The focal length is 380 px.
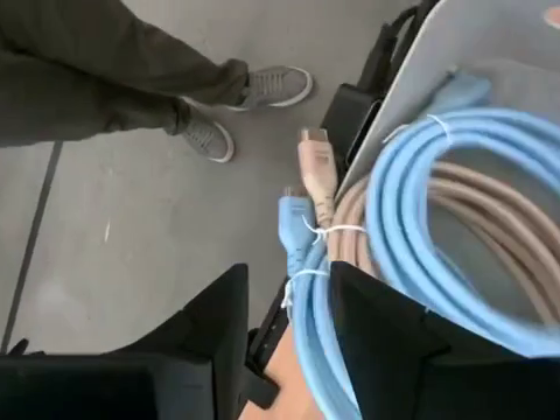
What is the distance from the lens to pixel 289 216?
20.4 cm

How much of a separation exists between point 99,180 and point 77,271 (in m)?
0.48

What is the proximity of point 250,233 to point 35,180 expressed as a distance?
1421mm

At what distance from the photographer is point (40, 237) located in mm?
1938

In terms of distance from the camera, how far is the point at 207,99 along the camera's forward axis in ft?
3.55

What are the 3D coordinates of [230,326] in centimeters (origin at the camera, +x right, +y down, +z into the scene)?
(-0.9, 2.1, 6.9)

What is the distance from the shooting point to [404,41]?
0.20 meters

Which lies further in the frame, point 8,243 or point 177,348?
point 8,243

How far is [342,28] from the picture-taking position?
111.5 cm

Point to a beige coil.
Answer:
[506, 235]

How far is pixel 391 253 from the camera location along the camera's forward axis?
6.53 inches

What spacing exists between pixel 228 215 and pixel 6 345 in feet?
6.10

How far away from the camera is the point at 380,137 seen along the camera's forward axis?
0.646 feet

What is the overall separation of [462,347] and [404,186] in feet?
0.41

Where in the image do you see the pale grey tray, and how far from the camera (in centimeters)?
(482, 47), 22.9 centimeters

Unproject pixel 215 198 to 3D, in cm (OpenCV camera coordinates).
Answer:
(-23.5, -3.9, 134.5)

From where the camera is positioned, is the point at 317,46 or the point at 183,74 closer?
the point at 183,74

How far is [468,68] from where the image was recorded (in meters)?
0.24

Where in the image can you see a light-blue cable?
(314,292)

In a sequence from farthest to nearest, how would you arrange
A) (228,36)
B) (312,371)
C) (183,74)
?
1. (228,36)
2. (183,74)
3. (312,371)
